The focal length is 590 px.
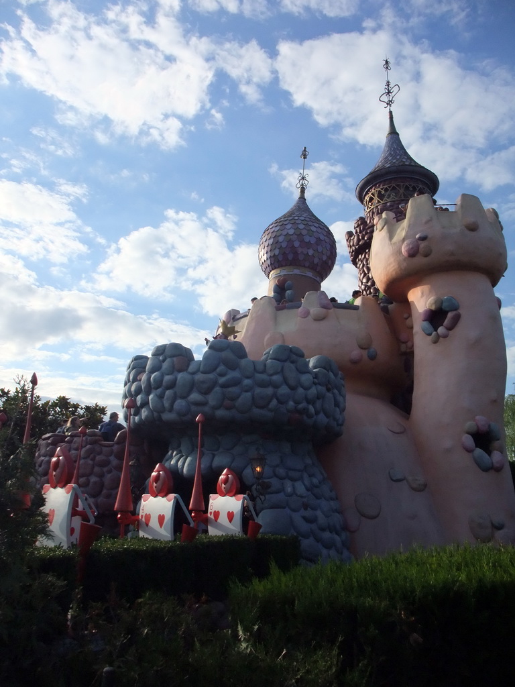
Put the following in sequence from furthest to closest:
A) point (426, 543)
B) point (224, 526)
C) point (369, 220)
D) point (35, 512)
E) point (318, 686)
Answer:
point (369, 220)
point (426, 543)
point (224, 526)
point (35, 512)
point (318, 686)

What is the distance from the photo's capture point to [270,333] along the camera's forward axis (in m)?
10.2

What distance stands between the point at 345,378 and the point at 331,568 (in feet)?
20.7

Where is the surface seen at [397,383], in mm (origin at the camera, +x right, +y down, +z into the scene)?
(2525, 720, 10742)

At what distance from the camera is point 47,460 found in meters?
9.51

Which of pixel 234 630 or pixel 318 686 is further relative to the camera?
pixel 234 630

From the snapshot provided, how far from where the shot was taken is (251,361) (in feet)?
27.3

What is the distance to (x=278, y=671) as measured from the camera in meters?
3.09

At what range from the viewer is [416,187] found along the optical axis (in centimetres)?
1287

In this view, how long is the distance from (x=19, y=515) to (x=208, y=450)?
5179mm

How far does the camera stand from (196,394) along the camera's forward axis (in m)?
8.13

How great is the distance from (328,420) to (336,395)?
18.6 inches

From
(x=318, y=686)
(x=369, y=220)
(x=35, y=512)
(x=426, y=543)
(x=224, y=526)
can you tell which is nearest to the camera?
(x=318, y=686)

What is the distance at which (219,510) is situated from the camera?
7.52 metres

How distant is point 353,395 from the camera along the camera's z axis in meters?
10.4

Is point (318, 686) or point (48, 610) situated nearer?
point (318, 686)

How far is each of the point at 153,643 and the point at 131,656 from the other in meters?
0.15

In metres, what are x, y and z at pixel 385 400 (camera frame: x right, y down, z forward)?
(2.32, 1.04, 10.75)

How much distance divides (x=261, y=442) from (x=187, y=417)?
1.14m

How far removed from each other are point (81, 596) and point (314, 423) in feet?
14.9

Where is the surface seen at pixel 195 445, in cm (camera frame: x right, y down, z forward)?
(-90, 149, 865)

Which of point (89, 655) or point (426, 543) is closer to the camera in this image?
point (89, 655)

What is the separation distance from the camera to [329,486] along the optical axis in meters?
8.87
